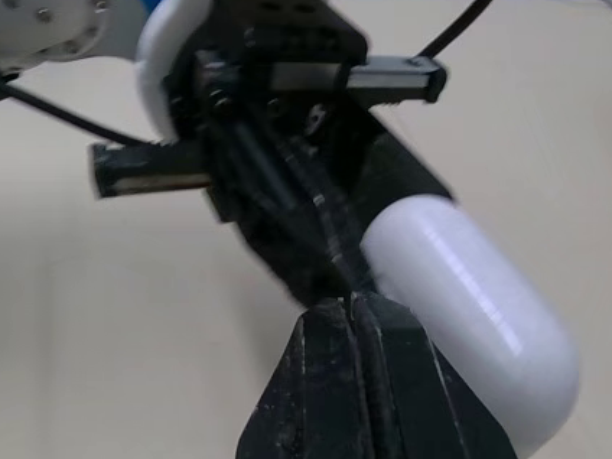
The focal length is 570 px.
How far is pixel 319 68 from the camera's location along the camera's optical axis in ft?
0.49

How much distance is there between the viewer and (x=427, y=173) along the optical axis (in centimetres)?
15.3

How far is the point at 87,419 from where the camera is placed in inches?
9.91

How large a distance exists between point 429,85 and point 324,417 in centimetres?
13.6

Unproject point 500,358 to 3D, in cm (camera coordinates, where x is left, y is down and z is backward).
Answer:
(-3.1, 2.0, -8.8)

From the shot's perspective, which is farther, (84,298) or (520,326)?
(84,298)

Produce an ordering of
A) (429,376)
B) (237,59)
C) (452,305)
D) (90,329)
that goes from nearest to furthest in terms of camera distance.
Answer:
(429,376), (452,305), (237,59), (90,329)

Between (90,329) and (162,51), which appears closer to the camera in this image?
(162,51)

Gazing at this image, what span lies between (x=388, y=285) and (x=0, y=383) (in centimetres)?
22.9

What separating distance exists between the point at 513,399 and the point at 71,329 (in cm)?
25.5

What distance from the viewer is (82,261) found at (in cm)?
32.3

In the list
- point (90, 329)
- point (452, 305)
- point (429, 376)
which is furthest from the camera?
point (90, 329)

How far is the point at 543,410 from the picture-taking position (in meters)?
0.09

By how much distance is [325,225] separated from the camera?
11.7cm

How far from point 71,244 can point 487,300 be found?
29.2cm

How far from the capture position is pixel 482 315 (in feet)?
0.30

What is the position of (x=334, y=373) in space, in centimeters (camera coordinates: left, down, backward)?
(-0.3, 1.8, -6.9)

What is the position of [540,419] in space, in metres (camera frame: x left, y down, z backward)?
(-0.037, 0.030, -0.086)

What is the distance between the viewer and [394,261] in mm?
110

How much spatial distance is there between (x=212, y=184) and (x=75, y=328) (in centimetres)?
18.0

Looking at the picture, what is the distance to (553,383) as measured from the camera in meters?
0.09

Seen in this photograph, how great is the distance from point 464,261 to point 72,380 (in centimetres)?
22.6
